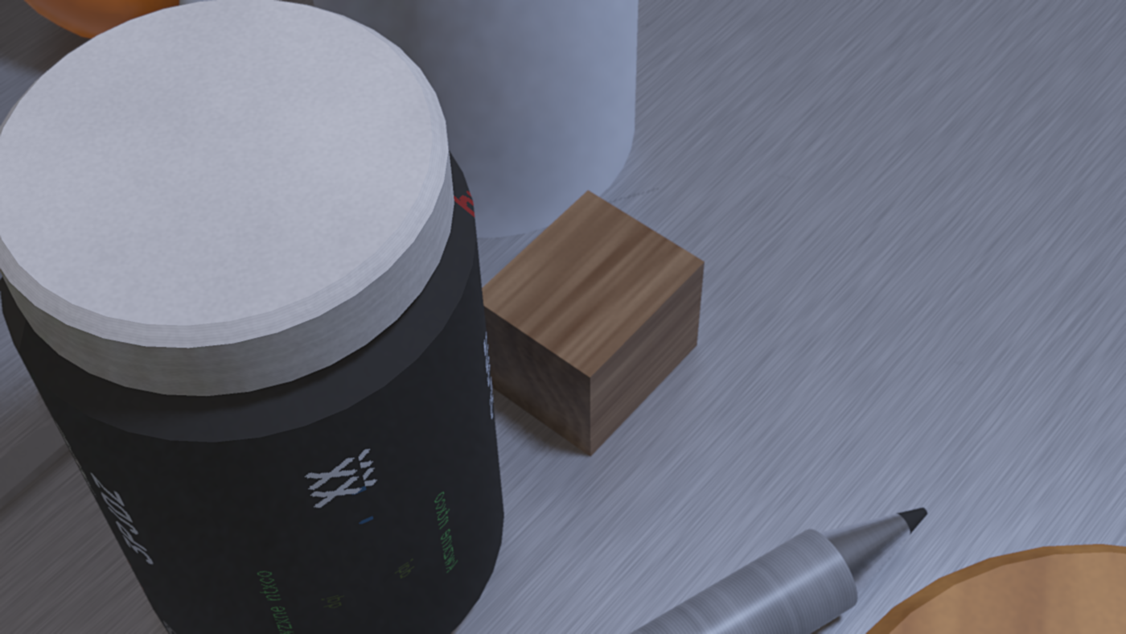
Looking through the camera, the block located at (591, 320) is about 11.6 inches away.
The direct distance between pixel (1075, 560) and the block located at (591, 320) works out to 6.0 inches.
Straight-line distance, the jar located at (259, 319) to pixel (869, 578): 5.5 inches.
